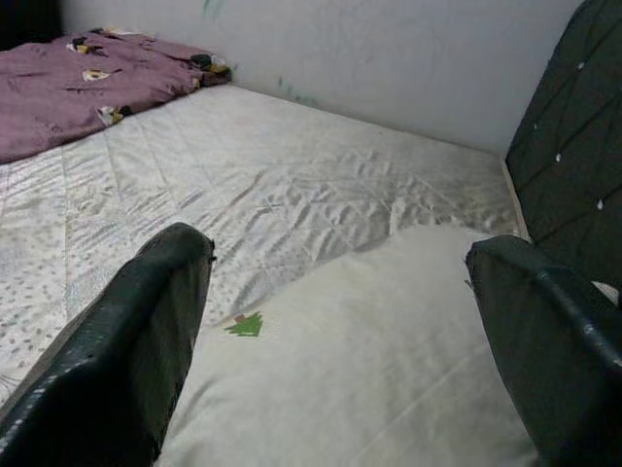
The estimated depth of the pillow located at (390, 359) from the camera is 35 cm.
The straight-line distance between point (63, 150) and the pillow located at (390, 359) is 88 cm.
Depth comparison of point (366, 300) and point (488, 203): the farther is point (488, 203).
From where the picture was taken, point (91, 64) is about 133 cm away.
Going straight from point (366, 396) to point (557, 69) covers 113 cm.
In this image, the depth of point (20, 83) is roughly 113 cm.
